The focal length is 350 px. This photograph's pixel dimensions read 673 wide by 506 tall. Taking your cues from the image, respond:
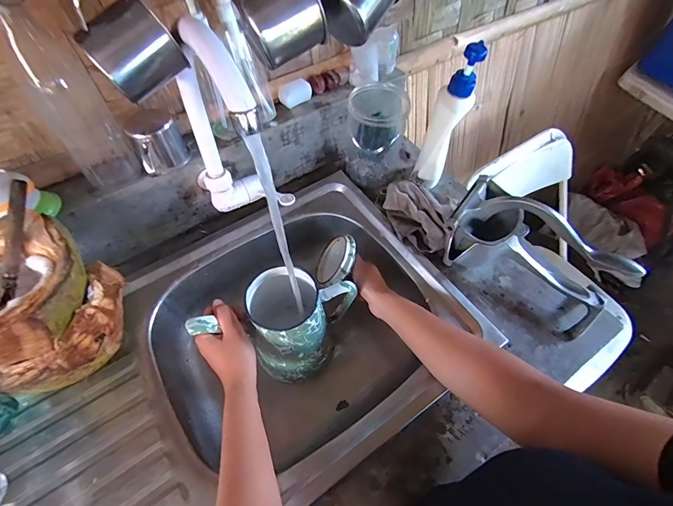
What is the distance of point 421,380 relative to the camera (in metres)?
0.48

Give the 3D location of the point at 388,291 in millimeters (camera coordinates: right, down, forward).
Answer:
(76, 57, 509)

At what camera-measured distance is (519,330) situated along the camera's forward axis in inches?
19.61

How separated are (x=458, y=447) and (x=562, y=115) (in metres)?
1.17

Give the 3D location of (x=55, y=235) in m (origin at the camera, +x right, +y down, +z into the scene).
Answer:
(-0.330, -0.021, 0.411)

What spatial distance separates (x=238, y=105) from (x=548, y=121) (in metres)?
1.19

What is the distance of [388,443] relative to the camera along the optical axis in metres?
0.42

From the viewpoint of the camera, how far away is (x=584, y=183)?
145.8cm

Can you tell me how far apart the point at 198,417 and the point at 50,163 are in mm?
409

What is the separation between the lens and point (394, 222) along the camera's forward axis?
579mm

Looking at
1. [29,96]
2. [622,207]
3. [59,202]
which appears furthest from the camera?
[622,207]

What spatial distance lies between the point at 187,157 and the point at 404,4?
1.558 feet

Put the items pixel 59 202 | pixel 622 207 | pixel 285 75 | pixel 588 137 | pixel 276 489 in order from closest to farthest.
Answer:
pixel 276 489 < pixel 59 202 < pixel 285 75 < pixel 588 137 < pixel 622 207

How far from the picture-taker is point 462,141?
939mm

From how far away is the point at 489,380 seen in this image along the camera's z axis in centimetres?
38.2

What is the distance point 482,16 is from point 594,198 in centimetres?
113.4

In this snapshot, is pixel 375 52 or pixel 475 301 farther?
pixel 375 52

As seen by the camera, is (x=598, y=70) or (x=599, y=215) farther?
(x=599, y=215)

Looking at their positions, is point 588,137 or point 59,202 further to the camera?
point 588,137

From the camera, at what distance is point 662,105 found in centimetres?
108.8

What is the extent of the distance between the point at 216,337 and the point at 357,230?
0.29m

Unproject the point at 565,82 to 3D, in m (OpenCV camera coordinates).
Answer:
(0.690, -0.512, 1.049)

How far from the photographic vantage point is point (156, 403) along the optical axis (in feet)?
1.45
